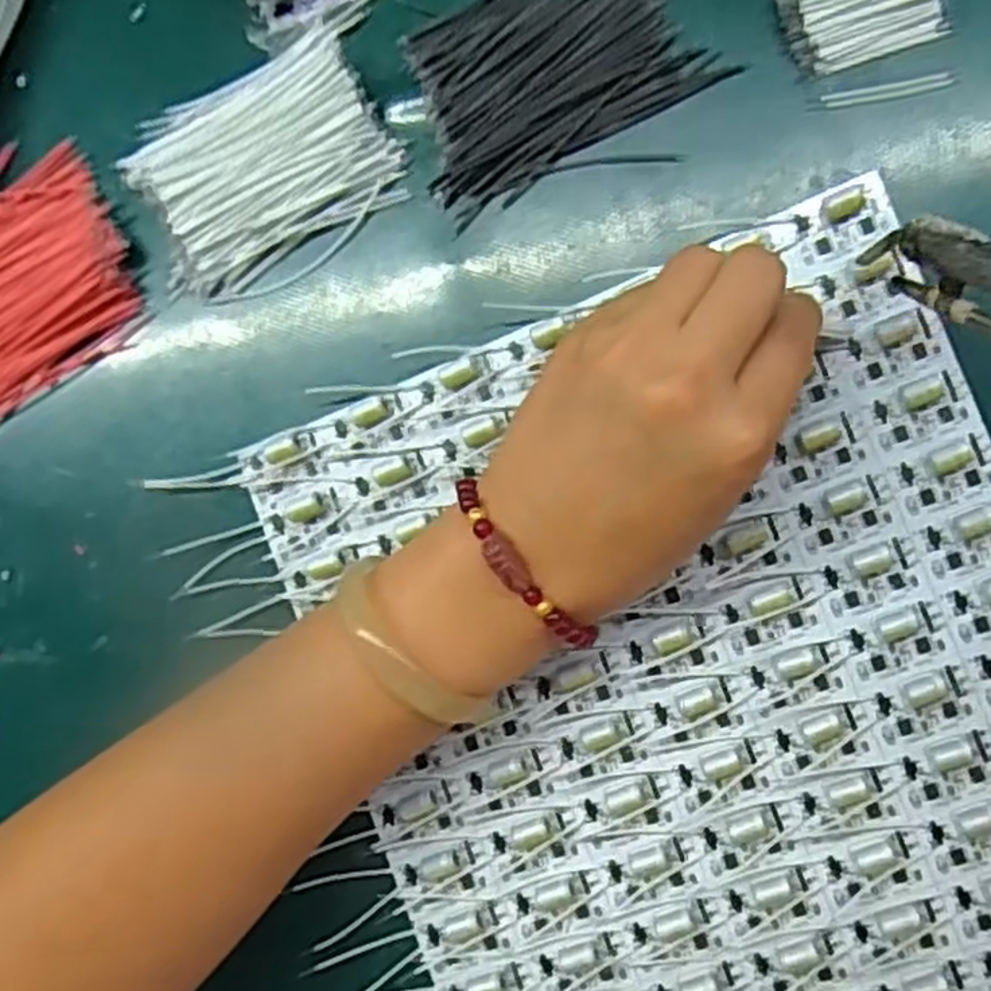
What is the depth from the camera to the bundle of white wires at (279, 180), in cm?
33.0
